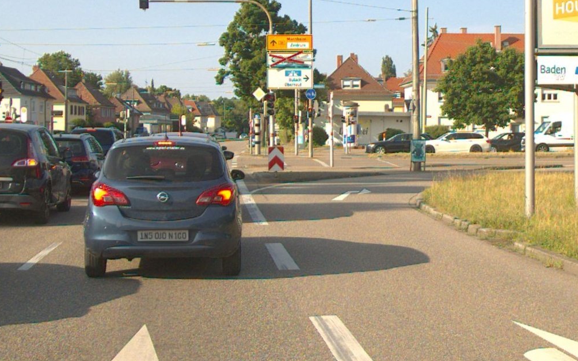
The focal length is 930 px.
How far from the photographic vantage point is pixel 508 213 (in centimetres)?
1635

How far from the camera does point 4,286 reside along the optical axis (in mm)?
9608

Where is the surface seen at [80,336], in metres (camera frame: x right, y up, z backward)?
(-1.57, -1.12, -7.24)

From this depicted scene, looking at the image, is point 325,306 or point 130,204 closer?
point 325,306

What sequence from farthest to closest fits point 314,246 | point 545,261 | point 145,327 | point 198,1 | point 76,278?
point 198,1 → point 314,246 → point 545,261 → point 76,278 → point 145,327

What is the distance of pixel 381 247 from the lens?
12969 mm

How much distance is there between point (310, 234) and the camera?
14820 millimetres

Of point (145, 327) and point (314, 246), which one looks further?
point (314, 246)

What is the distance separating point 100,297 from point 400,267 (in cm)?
371

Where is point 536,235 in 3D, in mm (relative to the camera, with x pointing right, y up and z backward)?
(3513, -749, -13068)

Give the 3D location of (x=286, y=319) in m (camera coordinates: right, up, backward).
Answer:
(-0.02, -1.12, -7.99)

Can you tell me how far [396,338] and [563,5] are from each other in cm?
988

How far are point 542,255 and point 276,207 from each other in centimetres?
857

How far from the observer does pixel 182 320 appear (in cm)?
789

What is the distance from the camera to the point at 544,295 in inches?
367

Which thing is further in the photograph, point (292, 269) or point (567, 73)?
point (567, 73)

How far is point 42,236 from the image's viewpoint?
46.9 ft

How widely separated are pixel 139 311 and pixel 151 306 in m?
0.19

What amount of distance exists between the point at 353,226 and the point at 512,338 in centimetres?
894

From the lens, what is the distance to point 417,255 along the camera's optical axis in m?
12.3

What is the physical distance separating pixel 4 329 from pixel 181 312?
1.46 meters

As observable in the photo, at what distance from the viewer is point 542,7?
1539cm

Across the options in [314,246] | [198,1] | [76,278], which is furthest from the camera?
[198,1]
